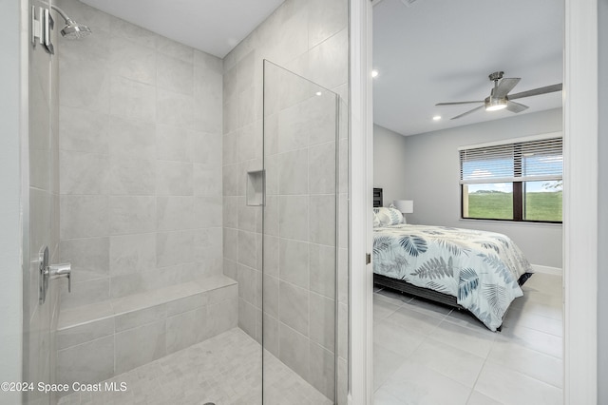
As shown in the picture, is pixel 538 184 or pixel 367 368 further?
pixel 538 184

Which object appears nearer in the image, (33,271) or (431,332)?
(33,271)

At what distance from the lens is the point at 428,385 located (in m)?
1.62

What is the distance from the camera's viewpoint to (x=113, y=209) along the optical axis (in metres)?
1.93

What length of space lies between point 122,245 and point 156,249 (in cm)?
25

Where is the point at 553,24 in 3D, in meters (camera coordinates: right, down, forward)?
(2.16, -1.54, 2.09)

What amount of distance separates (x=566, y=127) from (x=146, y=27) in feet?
9.20

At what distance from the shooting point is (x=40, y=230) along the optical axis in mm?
791

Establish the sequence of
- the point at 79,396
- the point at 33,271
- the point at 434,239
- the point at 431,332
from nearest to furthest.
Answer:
1. the point at 33,271
2. the point at 79,396
3. the point at 431,332
4. the point at 434,239

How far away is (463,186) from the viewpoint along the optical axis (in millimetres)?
5090

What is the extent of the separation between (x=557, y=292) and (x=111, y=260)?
5020mm

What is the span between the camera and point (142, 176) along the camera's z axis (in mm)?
2070

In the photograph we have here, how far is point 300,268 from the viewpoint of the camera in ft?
3.89

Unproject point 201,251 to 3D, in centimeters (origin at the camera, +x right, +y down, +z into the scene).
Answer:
(-102, 49, 241)

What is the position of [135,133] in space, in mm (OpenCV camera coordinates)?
(-1424, -582, 2037)

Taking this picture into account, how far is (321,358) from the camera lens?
1307mm

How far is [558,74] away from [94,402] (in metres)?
5.35

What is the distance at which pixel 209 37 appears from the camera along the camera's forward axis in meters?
2.18

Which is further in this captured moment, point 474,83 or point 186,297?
point 474,83

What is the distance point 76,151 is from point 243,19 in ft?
5.35

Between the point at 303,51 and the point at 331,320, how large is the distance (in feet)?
5.42

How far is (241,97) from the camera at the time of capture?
227 centimetres

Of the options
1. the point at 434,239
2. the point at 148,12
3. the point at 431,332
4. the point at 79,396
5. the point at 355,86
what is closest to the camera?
the point at 355,86
